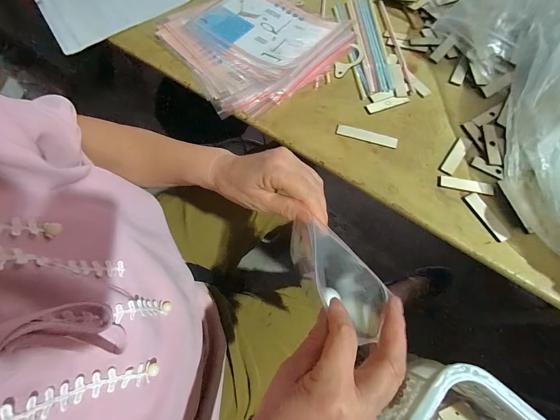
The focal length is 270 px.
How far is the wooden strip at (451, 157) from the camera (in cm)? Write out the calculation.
Edge pixels: (463, 141), (443, 173)
Real span ≈ 4.8 cm
Apparent span = √((463 - 443)² + (173 - 141)²) = 38 px
Depth = focal length × real span / apparent span = 270 × 4.8 / 38 = 34.1 cm
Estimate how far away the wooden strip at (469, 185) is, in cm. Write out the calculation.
Edge pixels: (437, 180), (493, 190)
Real span ≈ 6.8 cm
Apparent span = √((493 - 437)² + (190 - 180)²) = 57 px
Depth = focal length × real span / apparent span = 270 × 6.8 / 57 = 32.2 cm
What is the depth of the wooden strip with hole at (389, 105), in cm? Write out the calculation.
Edge pixels: (366, 110), (408, 97)
Real span ≈ 6.3 cm
Apparent span = √((408 - 366)² + (110 - 97)²) = 44 px
Depth = focal length × real span / apparent span = 270 × 6.3 / 44 = 38.7 cm
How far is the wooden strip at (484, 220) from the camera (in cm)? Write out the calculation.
Edge pixels: (467, 194), (506, 241)
Real span ≈ 7.0 cm
Apparent span = √((506 - 467)² + (241 - 194)²) = 61 px
Depth = focal length × real span / apparent span = 270 × 7.0 / 61 = 31.0 cm
